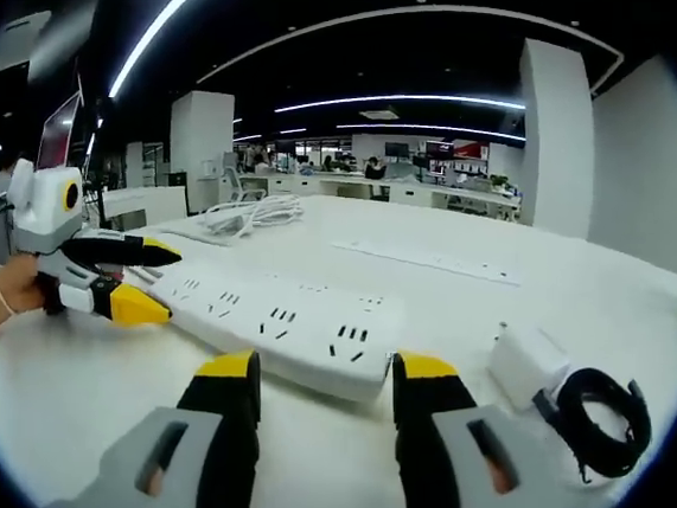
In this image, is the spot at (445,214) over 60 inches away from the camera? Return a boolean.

false

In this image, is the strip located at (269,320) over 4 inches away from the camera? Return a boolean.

true

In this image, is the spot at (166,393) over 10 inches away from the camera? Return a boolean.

false

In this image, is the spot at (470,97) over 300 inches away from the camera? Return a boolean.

false

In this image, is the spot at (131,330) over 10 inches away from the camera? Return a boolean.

false

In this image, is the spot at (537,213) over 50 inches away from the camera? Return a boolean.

true

